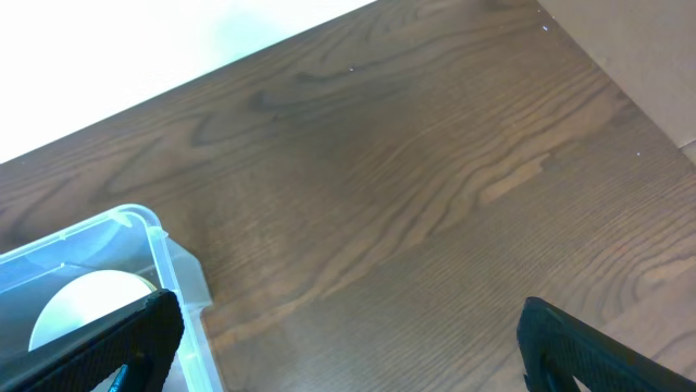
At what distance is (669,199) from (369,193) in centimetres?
37.6

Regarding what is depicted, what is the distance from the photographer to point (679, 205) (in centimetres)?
43.5

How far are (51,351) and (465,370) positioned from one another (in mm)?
399

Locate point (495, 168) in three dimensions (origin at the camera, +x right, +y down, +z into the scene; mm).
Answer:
(194, -34, 453)

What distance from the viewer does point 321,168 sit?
454 millimetres

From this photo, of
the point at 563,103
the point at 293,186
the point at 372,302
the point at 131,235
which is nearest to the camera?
the point at 131,235

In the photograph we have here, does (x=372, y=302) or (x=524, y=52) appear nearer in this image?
(x=372, y=302)

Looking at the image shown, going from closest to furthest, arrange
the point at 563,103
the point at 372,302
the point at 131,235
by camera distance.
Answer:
the point at 131,235
the point at 372,302
the point at 563,103

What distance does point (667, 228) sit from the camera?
1.398 feet

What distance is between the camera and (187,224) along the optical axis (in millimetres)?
431

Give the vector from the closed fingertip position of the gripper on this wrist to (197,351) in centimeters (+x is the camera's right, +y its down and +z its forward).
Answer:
(-11.1, 8.3, 17.0)

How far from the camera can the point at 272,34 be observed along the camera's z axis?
496mm

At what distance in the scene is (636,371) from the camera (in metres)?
0.062

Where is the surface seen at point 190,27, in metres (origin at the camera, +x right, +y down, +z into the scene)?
(-0.183, -0.198, 0.416)

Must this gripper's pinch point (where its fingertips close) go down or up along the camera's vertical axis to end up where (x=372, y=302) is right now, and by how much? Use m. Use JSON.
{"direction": "down", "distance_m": 0.087}

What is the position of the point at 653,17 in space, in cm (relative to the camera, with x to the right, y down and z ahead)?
(36.9, -21.1, 41.9)

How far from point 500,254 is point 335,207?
0.673 ft

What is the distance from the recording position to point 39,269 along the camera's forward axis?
1.018 feet

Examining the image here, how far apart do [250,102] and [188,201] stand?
0.157 metres

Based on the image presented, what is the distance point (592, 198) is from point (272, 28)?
0.476 meters

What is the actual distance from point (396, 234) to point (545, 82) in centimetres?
31.0

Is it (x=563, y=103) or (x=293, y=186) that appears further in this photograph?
(x=563, y=103)

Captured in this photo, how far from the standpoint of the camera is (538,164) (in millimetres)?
454

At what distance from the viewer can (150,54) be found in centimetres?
42.0

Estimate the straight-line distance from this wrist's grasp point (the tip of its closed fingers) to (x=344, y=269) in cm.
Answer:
32.2

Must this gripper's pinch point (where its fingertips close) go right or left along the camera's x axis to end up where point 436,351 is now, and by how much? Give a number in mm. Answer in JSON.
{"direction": "right", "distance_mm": 101}

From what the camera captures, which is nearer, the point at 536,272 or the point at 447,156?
the point at 536,272
